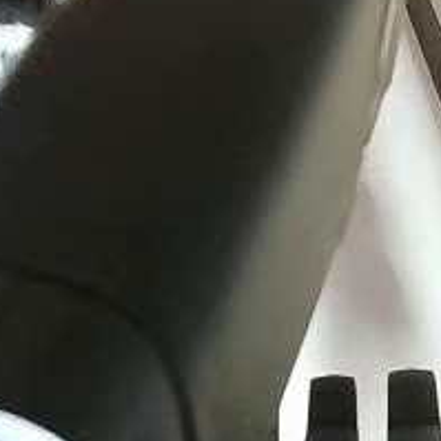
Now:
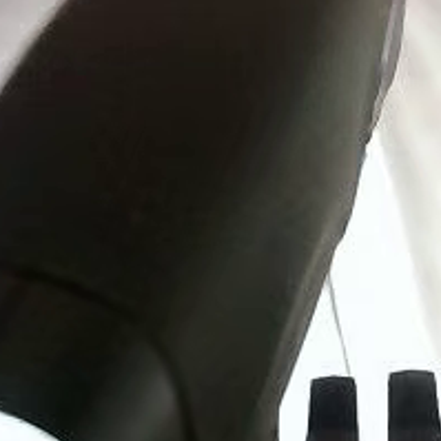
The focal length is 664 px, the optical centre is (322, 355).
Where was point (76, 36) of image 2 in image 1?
on the gripper
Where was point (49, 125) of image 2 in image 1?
on the gripper
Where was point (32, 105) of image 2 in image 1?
on the gripper
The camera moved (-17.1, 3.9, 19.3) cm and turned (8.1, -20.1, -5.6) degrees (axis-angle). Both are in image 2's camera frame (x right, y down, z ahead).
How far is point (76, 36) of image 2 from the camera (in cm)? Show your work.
Match in image 1: it moves with the camera, so can't triangulate
Estimated depth ≈ 6.5 cm
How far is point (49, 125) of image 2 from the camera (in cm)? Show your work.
Match in image 1: it moves with the camera, so can't triangulate
Estimated depth ≈ 6.0 cm
